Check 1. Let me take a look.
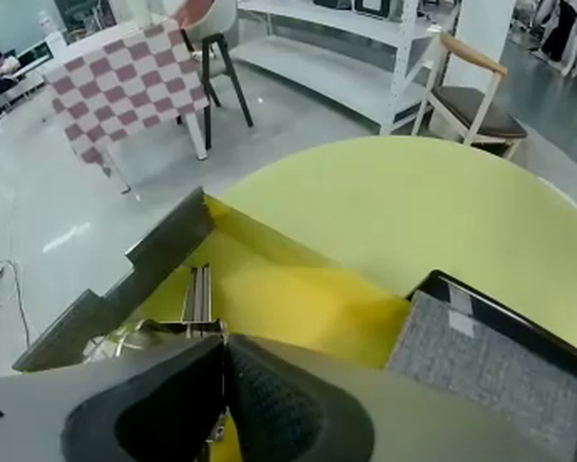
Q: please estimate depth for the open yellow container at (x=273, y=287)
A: 8.0 inches.
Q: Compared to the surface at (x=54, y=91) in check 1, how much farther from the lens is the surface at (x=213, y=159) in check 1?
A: 30.0 inches.
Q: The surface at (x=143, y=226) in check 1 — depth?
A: 45.3 inches.
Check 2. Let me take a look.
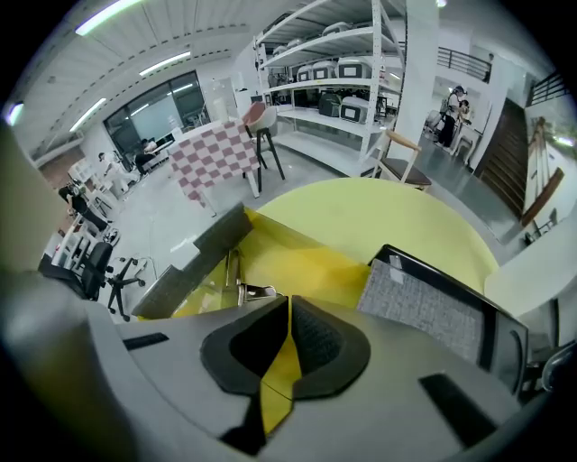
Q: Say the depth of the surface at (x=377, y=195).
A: 10.2 inches.
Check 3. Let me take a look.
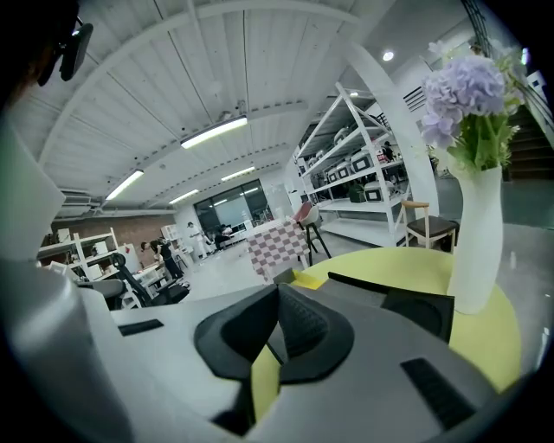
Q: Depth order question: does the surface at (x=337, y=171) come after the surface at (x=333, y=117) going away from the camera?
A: Yes.
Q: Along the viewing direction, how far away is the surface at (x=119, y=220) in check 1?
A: 46.2 inches.
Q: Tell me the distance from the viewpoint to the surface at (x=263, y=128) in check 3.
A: 115.5 inches.
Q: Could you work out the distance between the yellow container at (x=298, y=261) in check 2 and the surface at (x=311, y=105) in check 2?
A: 188.2 inches.
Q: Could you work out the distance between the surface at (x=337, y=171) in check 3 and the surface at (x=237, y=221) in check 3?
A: 157.9 inches.
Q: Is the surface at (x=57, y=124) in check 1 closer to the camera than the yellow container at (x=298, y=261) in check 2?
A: No.
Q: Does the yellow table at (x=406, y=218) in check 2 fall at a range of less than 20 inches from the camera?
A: Yes.
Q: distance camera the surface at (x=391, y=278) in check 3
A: 10.8 inches.
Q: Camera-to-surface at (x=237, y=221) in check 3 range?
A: 195.4 inches.
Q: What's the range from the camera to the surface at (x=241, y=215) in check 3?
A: 195.4 inches.
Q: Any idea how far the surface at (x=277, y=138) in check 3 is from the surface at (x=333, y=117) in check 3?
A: 106.0 inches.
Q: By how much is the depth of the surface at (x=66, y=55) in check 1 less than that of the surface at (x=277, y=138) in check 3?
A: 115.9 inches.
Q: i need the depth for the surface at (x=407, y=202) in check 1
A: 10.8 inches.
